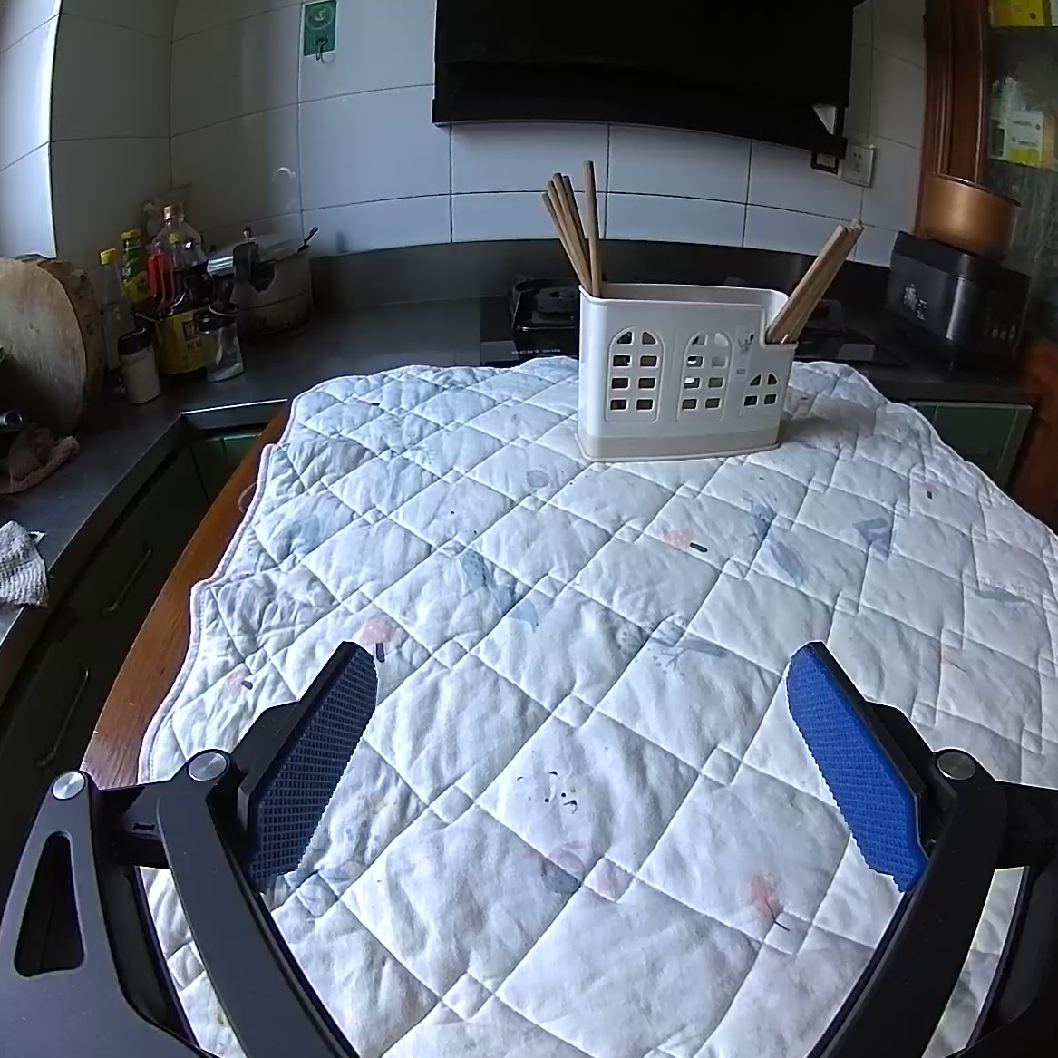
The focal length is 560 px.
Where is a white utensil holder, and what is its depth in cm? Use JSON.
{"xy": [683, 373], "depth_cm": 45.2}
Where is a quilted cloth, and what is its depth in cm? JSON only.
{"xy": [582, 855], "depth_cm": 20.1}
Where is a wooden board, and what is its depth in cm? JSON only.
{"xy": [149, 671], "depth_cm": 26.5}
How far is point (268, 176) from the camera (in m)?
0.909
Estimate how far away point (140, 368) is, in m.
0.647
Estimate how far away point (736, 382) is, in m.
0.468
